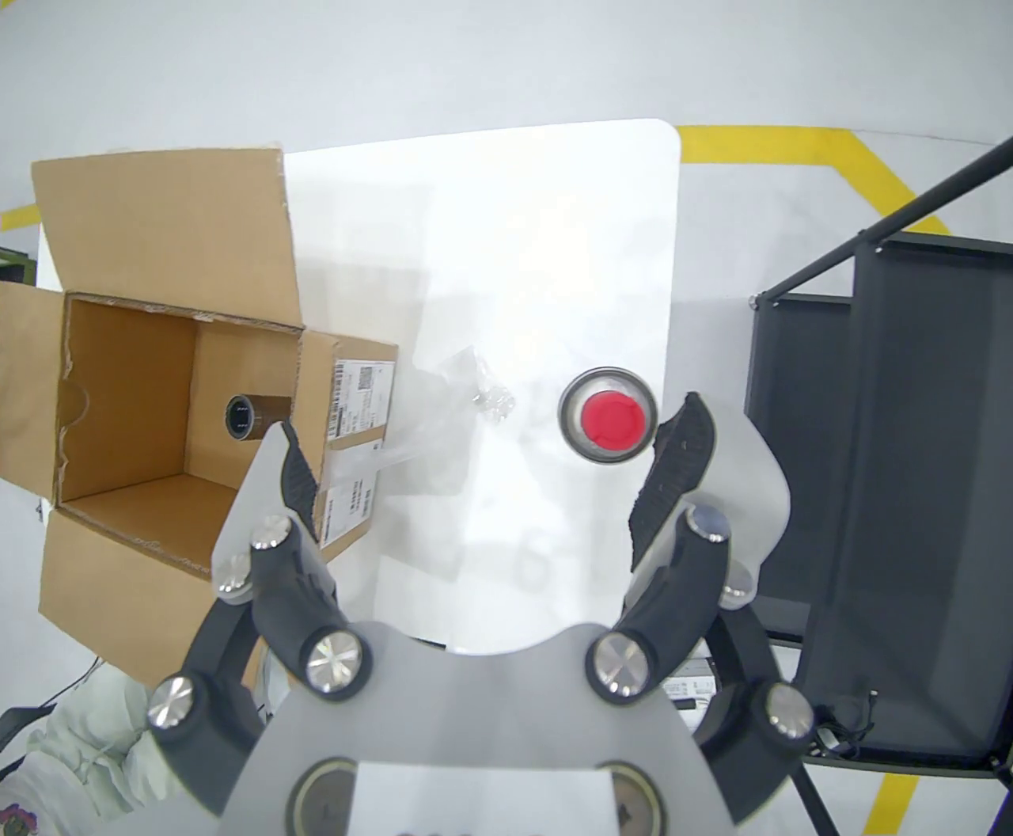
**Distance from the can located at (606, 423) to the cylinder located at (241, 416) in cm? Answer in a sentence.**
The straight-line distance between the cylinder and the can is 39.0 cm.

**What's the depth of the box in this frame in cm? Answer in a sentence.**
Relative to the camera, the box sits at a depth of 27.5 cm.

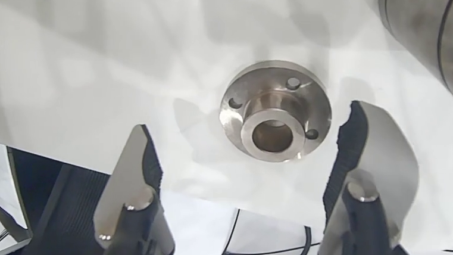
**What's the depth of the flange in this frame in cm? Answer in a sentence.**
Relative to the camera, the flange sits at a depth of 12.4 cm.

